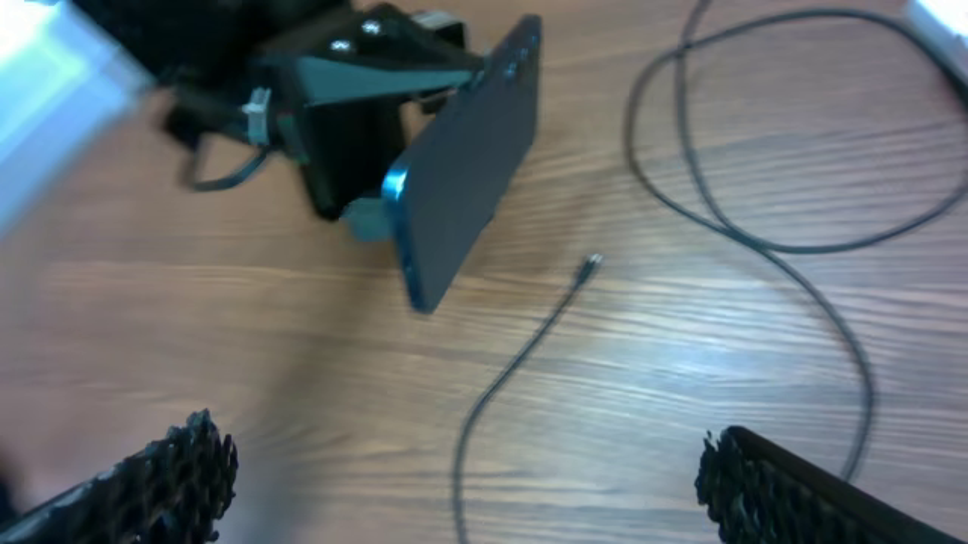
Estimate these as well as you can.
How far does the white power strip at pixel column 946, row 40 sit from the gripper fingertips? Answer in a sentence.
Right now, the white power strip at pixel column 946, row 40 is 44.9 centimeters from the gripper tips.

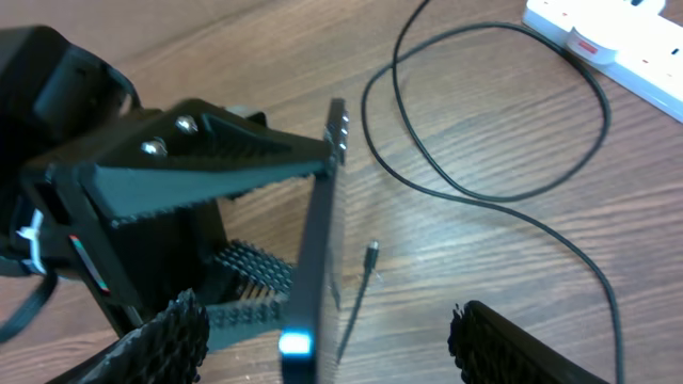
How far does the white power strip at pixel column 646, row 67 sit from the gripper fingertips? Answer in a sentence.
Right now, the white power strip at pixel column 646, row 67 is 38.4 centimeters from the gripper tips.

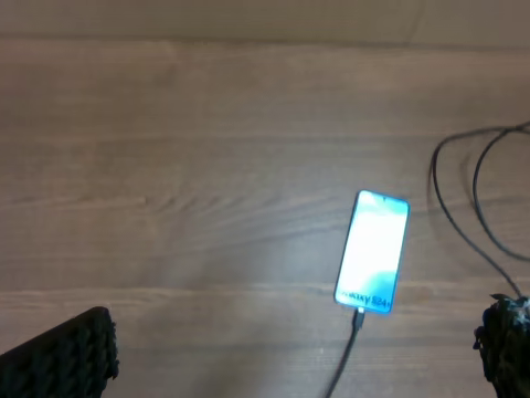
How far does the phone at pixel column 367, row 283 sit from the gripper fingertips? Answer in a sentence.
Right now, the phone at pixel column 367, row 283 is 39.8 centimeters from the gripper tips.

